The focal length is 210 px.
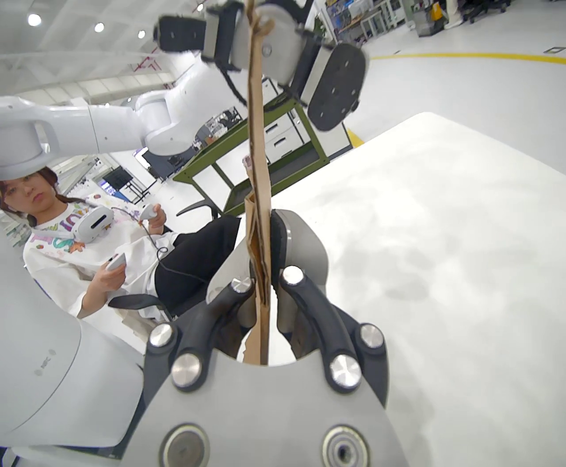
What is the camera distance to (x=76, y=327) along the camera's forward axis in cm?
35.3

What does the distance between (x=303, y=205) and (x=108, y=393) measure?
0.548m

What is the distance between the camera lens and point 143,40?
4.808m

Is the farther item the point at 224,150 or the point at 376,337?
the point at 224,150

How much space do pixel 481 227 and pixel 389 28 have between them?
4065mm

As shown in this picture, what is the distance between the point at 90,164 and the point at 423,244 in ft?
19.272

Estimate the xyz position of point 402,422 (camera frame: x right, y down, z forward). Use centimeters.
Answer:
(11.7, 19.5, 18.4)

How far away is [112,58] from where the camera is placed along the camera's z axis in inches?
179.40

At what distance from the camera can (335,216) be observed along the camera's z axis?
44.0cm

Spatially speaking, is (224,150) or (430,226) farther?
(224,150)

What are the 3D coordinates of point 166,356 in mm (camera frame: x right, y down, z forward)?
(-35, 42, 63)

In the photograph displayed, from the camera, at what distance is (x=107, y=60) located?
450.2cm

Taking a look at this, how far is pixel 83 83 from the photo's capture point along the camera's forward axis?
4.193 m

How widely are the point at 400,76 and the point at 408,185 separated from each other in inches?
86.56

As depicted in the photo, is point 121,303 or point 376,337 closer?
point 376,337

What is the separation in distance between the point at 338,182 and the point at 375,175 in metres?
0.090

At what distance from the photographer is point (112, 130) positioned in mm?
381

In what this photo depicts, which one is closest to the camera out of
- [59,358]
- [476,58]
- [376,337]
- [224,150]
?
[376,337]

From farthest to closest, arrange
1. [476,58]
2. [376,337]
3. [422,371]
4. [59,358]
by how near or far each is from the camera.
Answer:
[476,58] → [59,358] → [422,371] → [376,337]

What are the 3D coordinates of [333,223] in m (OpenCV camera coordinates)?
(0.109, 0.006, 0.430)

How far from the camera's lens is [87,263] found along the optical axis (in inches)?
27.11

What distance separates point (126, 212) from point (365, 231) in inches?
35.74

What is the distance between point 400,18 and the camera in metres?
2.670
